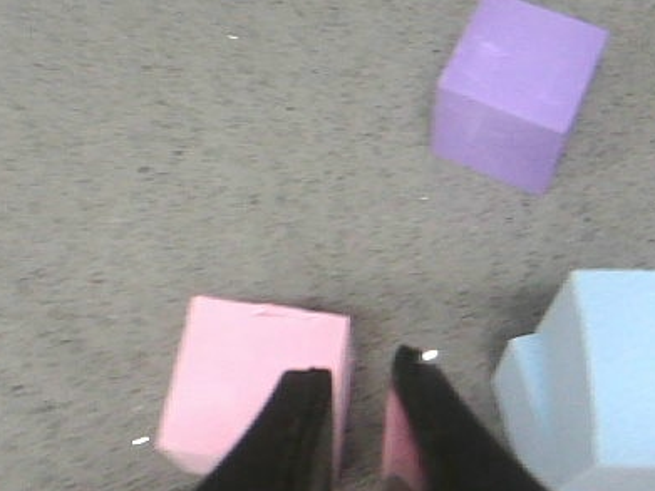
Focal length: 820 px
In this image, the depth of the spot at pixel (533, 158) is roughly thirty-seven centimetres.
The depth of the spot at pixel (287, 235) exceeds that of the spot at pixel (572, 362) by fourteen centimetres.
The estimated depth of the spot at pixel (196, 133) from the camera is forty-two centimetres.
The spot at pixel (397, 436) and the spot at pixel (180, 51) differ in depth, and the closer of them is the spot at pixel (397, 436).
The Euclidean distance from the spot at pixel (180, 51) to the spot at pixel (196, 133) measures five centimetres.
